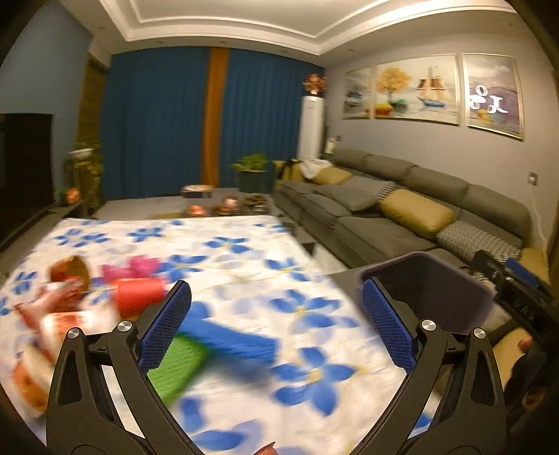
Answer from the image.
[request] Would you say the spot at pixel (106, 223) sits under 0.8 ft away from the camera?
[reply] no
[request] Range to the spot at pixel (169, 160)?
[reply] 9.5 ft
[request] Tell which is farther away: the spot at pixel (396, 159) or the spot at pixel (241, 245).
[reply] the spot at pixel (396, 159)
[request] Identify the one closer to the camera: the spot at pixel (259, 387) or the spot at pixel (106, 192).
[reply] the spot at pixel (259, 387)
